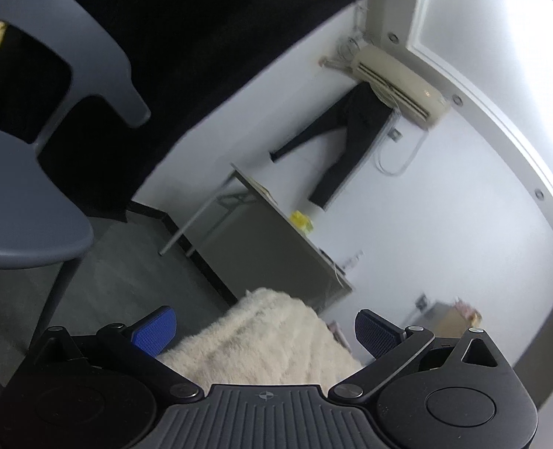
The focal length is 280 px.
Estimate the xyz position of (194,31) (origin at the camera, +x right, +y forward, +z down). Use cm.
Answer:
(-34.7, 98.0, -86.8)

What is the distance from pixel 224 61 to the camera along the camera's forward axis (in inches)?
49.07

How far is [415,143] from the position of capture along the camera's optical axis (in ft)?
6.16

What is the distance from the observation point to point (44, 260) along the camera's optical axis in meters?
0.29

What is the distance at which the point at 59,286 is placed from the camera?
43.4cm

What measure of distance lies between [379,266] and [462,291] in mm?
688

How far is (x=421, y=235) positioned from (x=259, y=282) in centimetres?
119.7

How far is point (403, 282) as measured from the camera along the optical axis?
1741 mm

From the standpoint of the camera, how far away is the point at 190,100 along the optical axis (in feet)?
4.33

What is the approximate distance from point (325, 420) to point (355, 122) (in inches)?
80.52

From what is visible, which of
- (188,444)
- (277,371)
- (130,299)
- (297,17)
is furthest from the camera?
(297,17)

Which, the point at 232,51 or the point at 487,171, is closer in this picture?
the point at 232,51

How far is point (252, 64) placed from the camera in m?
1.40

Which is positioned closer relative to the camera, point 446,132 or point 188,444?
point 188,444

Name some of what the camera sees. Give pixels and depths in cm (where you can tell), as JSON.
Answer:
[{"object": "cream fluffy garment", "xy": [268, 337], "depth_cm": 52.5}, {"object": "folding table", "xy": [268, 241], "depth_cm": 193.4}, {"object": "black curtain", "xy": [201, 57], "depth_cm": 113.1}, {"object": "air conditioner", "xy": [401, 79], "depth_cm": 180.9}, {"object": "grey plastic chair", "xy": [28, 189]}]

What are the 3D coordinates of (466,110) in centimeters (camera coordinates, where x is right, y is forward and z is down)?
(153.7, 171.8, -95.9)

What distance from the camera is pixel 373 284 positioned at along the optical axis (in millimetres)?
1779

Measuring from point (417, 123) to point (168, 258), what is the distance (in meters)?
2.09
